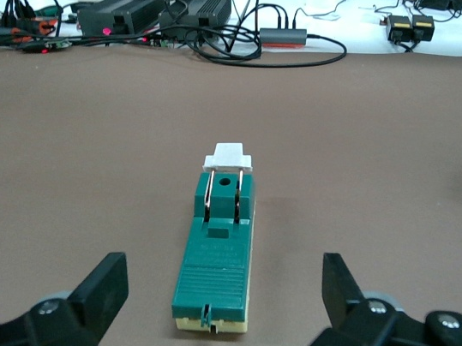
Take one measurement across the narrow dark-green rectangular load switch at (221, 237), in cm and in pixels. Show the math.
True size ≈ 4.4 cm
Endpoints: (188, 235), (251, 239)
Size in pixels = sqrt((251 - 188)^2 + (239 - 235)^2) = 63 px
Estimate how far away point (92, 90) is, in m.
0.497
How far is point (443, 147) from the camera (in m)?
0.373
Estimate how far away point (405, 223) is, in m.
0.281
